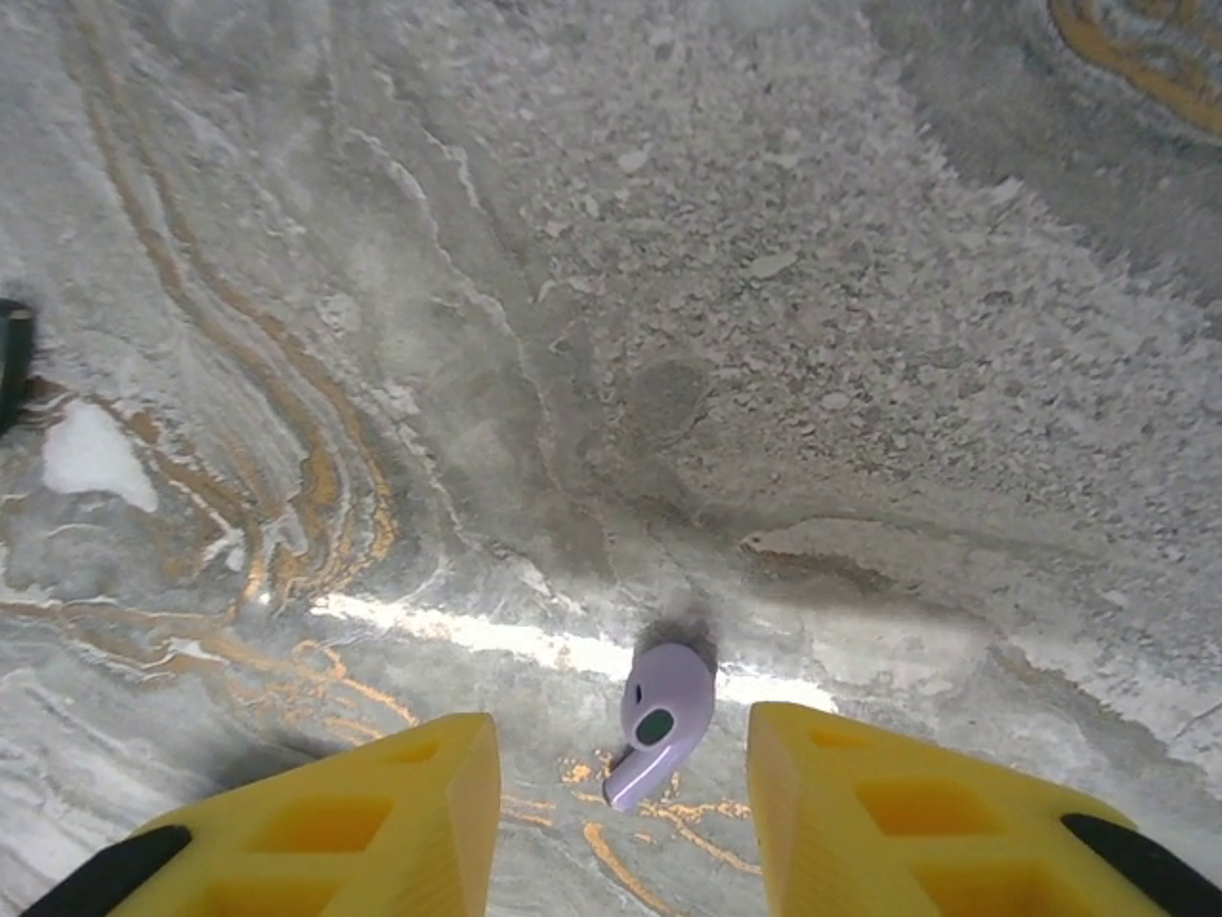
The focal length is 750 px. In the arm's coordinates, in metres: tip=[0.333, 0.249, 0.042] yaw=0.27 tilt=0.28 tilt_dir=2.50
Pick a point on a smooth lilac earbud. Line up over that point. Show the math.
Smooth lilac earbud: at (669, 696)
Where the gripper would land: (639, 682)
Offset right in the image: about 0.004 m
Offset up in the image: about -0.001 m
Image right, in the arm's axes = (cos(yaw), sin(yaw)) = (cos(0.27), sin(0.27)) = (0.964, 0.267)
Image up, in the arm's axes = (-sin(yaw), cos(yaw)) = (-0.267, 0.964)
Move = offset right * image right + offset up * image up = 0.004 * (0.964, 0.267) + (-0.001) * (-0.267, 0.964) = (0.004, 0.000) m
Goal = tip + move = (0.333, 0.249) + (0.004, 0.000) = (0.337, 0.249) m
Distance to move = sqrt(0.004^2 + 0.000^2) = 0.004 m
Lined up before moving (within 0.02 m)? 0.004 < 0.02, so yes
